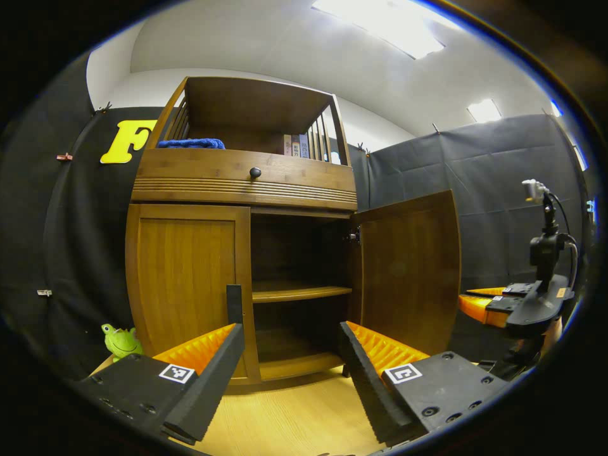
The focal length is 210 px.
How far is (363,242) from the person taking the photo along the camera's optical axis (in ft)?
1.63

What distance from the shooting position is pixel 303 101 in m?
0.71

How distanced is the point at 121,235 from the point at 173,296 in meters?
0.56

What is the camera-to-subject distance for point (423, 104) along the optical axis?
1834 millimetres

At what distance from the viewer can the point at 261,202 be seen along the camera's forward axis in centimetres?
43.9

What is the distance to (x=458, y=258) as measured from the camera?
27.5cm

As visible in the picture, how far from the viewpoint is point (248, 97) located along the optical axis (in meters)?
0.65

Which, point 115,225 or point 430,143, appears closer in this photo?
point 115,225

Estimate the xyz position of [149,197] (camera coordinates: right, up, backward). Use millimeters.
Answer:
(-329, 76, -339)

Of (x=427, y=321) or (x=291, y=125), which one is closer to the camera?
(x=427, y=321)

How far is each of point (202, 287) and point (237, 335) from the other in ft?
0.93

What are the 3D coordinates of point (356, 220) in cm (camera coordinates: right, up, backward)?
(13.9, 2.4, -52.4)

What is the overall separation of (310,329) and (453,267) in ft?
2.13

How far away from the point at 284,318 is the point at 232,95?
1.10m

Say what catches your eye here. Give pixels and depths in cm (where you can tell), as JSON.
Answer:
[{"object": "green frog toy", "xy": [121, 341]}, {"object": "wooden shoe cabinet", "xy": [240, 190], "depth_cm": 42.7}, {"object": "pale table", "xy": [291, 418]}]

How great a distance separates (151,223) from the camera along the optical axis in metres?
0.34

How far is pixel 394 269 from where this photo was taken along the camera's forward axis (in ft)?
1.32

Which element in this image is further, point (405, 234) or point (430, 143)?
point (430, 143)
